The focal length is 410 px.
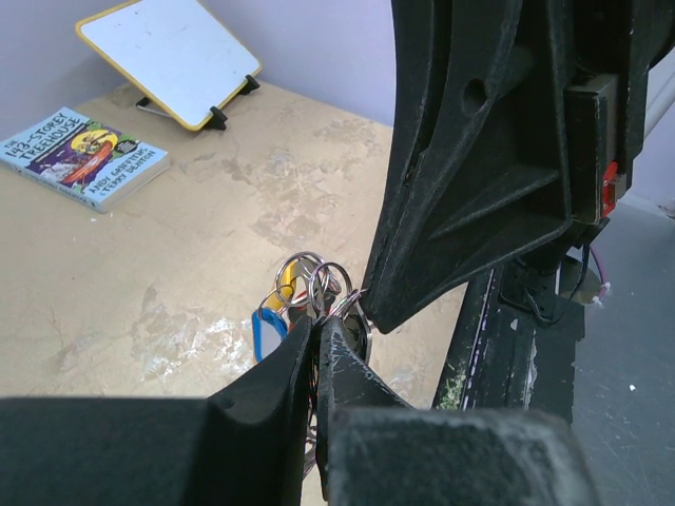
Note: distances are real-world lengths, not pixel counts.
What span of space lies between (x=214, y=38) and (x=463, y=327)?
0.696m

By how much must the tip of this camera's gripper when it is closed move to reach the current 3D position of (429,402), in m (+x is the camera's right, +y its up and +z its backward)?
(0.099, -0.128, -0.280)

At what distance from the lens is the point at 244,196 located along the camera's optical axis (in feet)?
1.970

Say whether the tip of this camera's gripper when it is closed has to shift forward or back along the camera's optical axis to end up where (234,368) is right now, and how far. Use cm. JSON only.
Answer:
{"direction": "forward", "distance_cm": 27.1}

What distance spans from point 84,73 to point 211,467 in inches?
33.42

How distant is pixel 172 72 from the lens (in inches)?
26.32

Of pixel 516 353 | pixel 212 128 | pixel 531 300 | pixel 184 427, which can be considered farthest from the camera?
pixel 212 128

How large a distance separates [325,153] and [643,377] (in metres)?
0.553

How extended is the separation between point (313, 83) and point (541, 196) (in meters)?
0.816

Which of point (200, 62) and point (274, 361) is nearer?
point (274, 361)

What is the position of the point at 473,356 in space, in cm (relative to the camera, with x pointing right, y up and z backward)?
(15.1, -11.6, -47.3)

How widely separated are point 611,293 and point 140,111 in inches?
31.56

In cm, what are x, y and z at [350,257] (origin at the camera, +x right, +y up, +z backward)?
(1.1, -0.2, -55.1)

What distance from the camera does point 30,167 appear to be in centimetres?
54.8

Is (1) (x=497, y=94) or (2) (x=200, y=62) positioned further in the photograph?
(2) (x=200, y=62)

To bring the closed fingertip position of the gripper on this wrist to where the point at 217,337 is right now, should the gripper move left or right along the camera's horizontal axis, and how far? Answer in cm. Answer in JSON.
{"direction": "left", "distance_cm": 12.6}

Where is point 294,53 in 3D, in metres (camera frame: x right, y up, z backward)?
(-0.100, 0.422, -0.847)

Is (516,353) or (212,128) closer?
(516,353)

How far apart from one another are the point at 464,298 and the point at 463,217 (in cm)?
41.9

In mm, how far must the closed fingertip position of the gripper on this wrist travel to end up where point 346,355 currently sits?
47

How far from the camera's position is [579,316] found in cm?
53.0

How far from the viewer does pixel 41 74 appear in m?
0.625

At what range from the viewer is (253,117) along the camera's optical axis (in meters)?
0.751

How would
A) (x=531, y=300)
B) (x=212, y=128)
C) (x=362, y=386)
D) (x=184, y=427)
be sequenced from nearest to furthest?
1. (x=184, y=427)
2. (x=362, y=386)
3. (x=531, y=300)
4. (x=212, y=128)

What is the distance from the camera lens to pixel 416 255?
0.137 m

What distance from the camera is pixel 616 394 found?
458mm

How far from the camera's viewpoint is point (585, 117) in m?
0.122
